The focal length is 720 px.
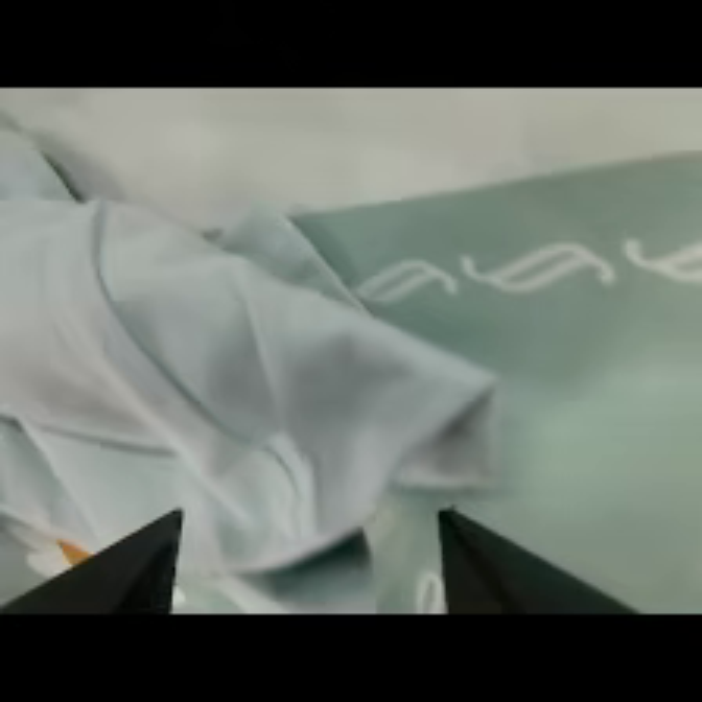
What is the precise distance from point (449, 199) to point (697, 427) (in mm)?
71

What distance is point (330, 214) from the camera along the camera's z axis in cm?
17.7

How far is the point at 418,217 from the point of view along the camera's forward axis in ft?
0.539

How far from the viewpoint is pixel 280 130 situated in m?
0.173

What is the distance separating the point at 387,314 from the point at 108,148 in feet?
0.313

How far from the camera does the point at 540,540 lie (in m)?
0.187

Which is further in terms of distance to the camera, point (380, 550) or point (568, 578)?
point (380, 550)

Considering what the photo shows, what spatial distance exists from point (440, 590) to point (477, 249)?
0.108m

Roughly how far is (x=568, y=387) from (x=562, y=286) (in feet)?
0.079

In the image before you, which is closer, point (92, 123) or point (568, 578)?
point (568, 578)

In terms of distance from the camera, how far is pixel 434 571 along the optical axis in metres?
0.214

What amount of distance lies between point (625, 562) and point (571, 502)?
19mm

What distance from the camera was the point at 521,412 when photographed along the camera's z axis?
0.173 m

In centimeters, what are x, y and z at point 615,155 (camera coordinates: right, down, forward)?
(5.9, -4.5, 13.6)

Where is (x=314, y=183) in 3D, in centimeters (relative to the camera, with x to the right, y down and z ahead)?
(0.3, -5.1, 17.5)

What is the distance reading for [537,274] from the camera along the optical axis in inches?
6.11

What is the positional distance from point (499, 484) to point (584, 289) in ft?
0.190

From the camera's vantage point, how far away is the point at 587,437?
0.544 feet

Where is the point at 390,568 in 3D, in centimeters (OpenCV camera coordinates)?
(2.7, 5.5, 22.3)

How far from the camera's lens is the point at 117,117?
0.199 metres
